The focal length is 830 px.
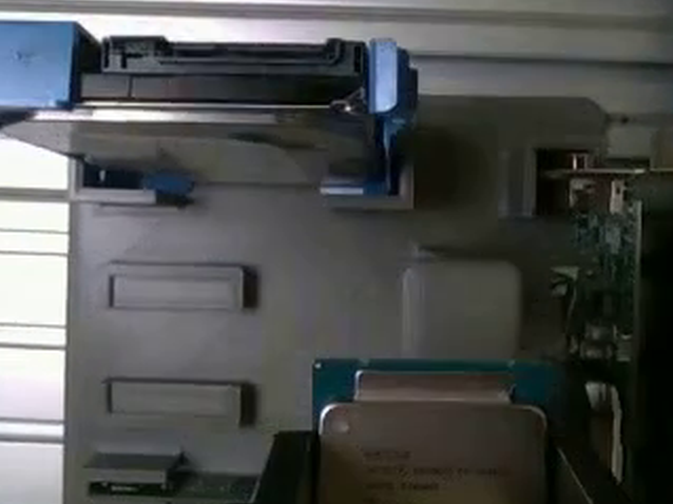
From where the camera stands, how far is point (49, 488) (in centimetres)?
35.3

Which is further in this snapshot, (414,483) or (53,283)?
(53,283)

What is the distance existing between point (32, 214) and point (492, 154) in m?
0.192

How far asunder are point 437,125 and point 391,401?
211 millimetres

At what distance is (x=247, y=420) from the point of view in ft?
1.113

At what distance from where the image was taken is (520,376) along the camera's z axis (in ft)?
0.475

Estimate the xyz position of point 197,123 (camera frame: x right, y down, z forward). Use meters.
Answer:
(-0.032, -0.030, 0.193)

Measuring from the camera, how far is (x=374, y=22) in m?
0.340

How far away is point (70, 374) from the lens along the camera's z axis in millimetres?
344

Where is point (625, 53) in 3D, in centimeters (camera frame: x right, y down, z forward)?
(11.8, -8.1, 33.3)

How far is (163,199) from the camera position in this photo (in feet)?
1.079

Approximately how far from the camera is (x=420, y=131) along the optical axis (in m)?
0.332

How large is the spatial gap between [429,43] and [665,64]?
0.317 feet

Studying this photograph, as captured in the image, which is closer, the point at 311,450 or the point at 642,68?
the point at 311,450

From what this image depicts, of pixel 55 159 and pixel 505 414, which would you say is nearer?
pixel 505 414

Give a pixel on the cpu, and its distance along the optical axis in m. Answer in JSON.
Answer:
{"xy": [431, 496], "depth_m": 0.135}

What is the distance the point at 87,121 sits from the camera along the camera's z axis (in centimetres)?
19.4

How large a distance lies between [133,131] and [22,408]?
7.57 inches
